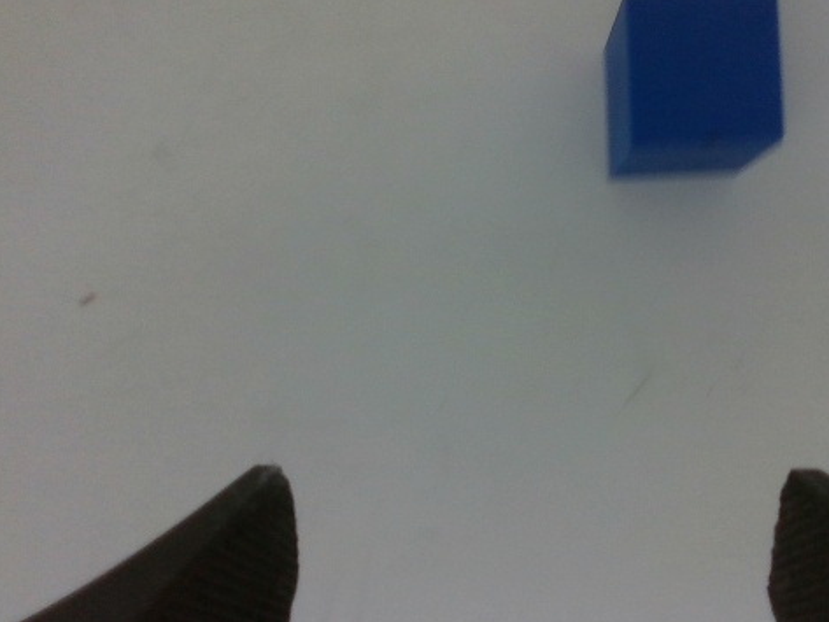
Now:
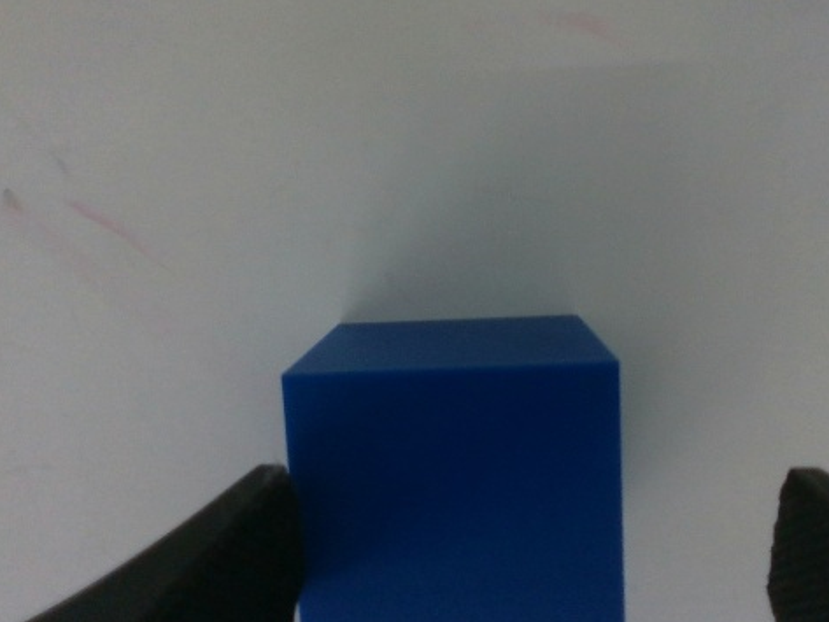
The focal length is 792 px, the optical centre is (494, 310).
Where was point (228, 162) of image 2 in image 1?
out of view
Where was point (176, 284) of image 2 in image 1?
[519, 26]
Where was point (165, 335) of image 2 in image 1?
[511, 53]
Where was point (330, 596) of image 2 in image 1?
[641, 98]
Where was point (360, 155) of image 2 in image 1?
out of view
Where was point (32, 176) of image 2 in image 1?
out of view
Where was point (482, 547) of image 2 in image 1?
[716, 73]
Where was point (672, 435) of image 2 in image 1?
[790, 110]
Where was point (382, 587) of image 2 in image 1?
[667, 93]
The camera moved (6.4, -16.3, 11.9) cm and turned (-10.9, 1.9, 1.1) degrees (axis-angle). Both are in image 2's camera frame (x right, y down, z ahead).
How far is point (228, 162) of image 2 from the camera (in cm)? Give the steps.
In image 1: out of view, so can't triangulate
Depth ~ 16.1 cm
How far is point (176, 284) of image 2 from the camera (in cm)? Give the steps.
In image 1: (519, 26)
Lens distortion: small
Without the rotation = (519, 26) rotated by (10.9, -1.9, -1.1) degrees = (486, -159)
Shift in y = -159 - 284 = -443 px
Pixels from centre = -159 - 310 = -469 px
Depth = (focal length * move down - pixels from centre * move ahead) / shift = (792 * (-16.3) - (-469) * 11.9) / (-443) = (-12909.6 - (-5581.1)) / (-443) = -7328.5 / (-443) = 16.5 cm
